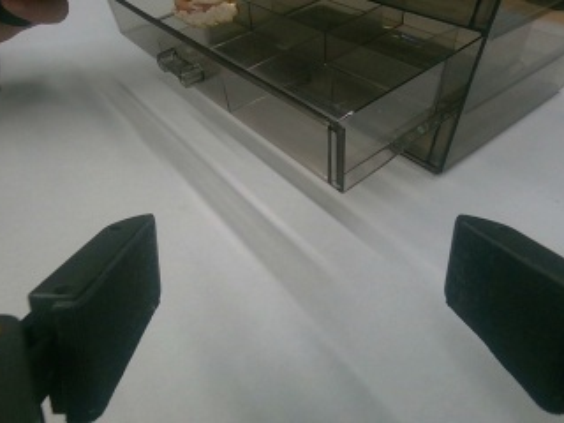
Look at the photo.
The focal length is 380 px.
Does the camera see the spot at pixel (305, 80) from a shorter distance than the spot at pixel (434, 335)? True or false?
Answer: false
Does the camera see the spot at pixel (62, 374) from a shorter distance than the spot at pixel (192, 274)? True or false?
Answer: true
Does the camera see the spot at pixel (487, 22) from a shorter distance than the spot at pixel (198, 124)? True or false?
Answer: true
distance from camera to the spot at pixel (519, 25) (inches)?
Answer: 6.6
